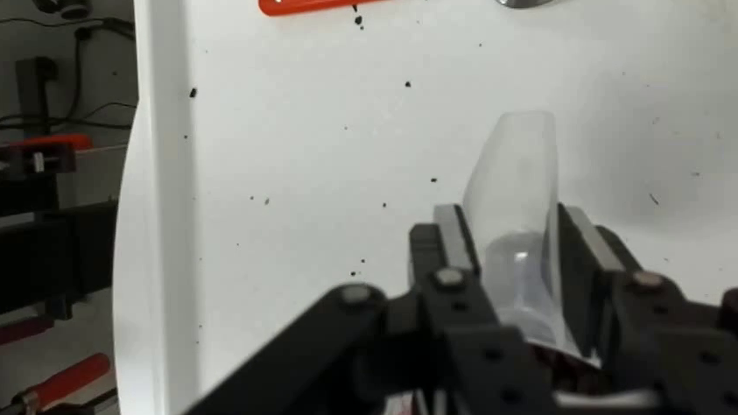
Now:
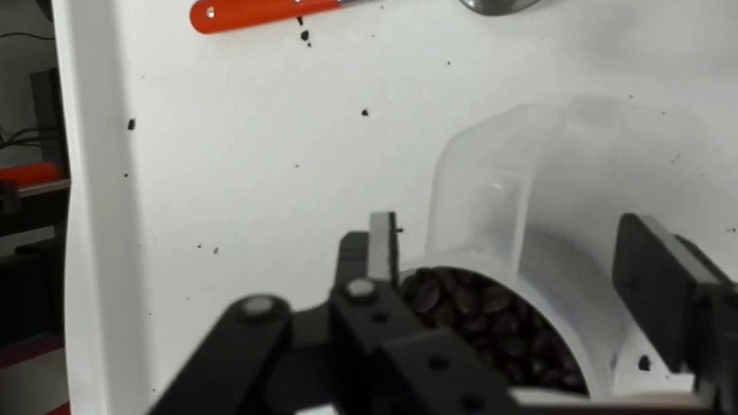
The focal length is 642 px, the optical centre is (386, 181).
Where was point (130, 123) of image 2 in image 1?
[192, 91]
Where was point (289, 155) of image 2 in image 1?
[339, 119]
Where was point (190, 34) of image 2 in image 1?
[256, 16]
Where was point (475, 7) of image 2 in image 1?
[507, 0]
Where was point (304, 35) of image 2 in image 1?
[357, 20]
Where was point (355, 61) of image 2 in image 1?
[401, 42]
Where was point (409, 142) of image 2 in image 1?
[444, 108]
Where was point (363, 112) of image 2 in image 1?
[406, 84]
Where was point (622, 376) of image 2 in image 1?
hidden
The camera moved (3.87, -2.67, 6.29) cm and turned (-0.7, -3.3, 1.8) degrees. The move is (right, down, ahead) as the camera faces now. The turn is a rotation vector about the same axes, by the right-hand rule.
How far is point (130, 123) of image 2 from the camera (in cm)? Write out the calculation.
In image 1: (192, 91)
Lens distortion: small
Corrected for the turn = (192, 91) rotated by (0.7, 3.3, -1.8) degrees = (229, 90)
Shift in x = 229 − 130 = 99 px
Pixels from centre = 229 − 386 = -157 px
Depth = (focal length × move right − pixels from centre × move ahead) ÷ shift = (642 × 3.87 − (-157) × 6.29) ÷ 99 = (2484.54 − (-987.53)) ÷ 99 = 3472.07 ÷ 99 = 35.1 cm
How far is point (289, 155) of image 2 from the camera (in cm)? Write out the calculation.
In image 1: (339, 119)
Lens distortion: small
Corrected for the turn = (339, 119) rotated by (0.7, 3.3, -1.8) degrees = (374, 112)
Shift in x = 374 − 289 = 85 px
Pixels from centre = 374 − 386 = -12 px
Depth = (focal length × move right − pixels from centre × move ahead) ÷ shift = (642 × 3.87 − (-12) × 6.29) ÷ 85 = (2484.54 − (-75.48)) ÷ 85 = 2560.02 ÷ 85 = 30.1 cm
